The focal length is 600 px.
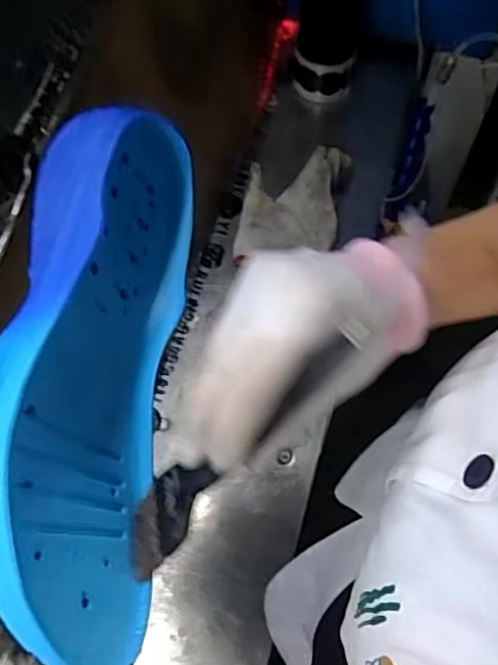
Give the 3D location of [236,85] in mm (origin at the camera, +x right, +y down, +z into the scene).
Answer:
(-15, -327, 863)

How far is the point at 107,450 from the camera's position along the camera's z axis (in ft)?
0.968

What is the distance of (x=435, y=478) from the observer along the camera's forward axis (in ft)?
0.921

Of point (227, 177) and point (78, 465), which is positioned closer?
point (78, 465)

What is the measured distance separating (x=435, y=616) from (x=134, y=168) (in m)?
0.262

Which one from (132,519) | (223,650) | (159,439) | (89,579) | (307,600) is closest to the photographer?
(89,579)

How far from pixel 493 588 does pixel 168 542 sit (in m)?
0.147

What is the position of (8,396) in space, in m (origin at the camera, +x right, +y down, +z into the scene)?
(-0.092, 0.026, 0.236)

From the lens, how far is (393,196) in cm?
71.6

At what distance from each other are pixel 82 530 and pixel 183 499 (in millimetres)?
46

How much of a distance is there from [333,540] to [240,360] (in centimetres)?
22.7

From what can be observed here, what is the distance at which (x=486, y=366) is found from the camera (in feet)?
0.978

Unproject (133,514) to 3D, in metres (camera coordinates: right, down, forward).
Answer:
(-0.057, 0.090, 0.293)

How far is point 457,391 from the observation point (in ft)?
0.986

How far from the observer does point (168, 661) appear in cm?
55.8

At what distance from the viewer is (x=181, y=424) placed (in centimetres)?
67.0

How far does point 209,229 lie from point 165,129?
1.443ft

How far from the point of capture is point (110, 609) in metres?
0.258

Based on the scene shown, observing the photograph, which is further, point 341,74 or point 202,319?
point 341,74

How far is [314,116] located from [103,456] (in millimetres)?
693

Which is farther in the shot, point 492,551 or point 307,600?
point 307,600

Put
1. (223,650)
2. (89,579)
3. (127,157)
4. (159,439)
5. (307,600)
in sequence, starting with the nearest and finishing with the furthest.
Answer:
1. (89,579)
2. (127,157)
3. (307,600)
4. (223,650)
5. (159,439)

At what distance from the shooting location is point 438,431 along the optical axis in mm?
297
